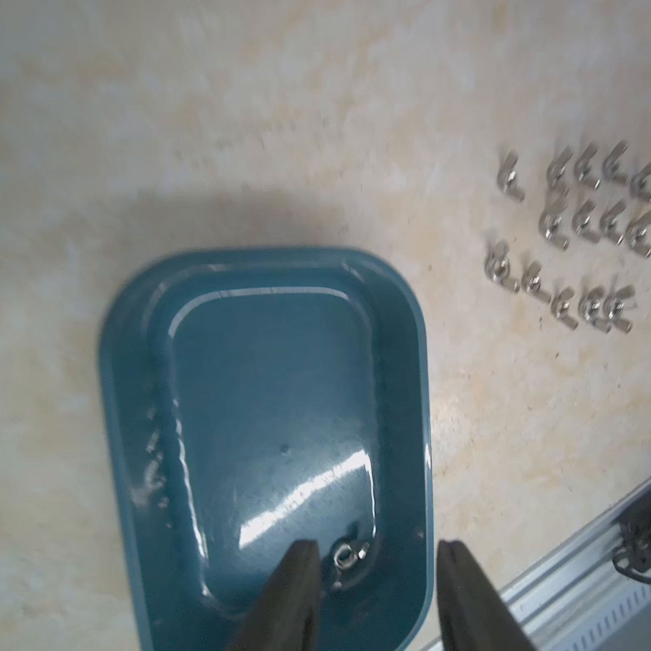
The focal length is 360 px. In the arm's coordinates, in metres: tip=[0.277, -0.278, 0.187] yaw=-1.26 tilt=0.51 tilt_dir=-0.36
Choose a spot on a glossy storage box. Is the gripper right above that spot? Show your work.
Glossy storage box: at (262, 353)
Where the gripper would land: (285, 400)
Offset right in the image ≈ -0.014 m
Offset up in the image ≈ 0.031 m
Image right, in the arm's axes = (cos(yaw), sin(yaw)) = (cos(-1.26), sin(-1.26)) = (0.306, -0.952)
Image up, in the arm's axes = (-sin(yaw), cos(yaw)) = (0.952, 0.306)
Move = offset right × image right + offset up × image up = -0.014 × (0.306, -0.952) + 0.031 × (0.952, 0.306) = (0.025, 0.023) m
Goal = tip + move = (0.277, -0.278) + (0.025, 0.023) = (0.302, -0.255) m
Length of the move = √(0.025² + 0.023²) = 0.034 m
Lined up (within 0.02 m)? 0.034 ≥ 0.02, so no
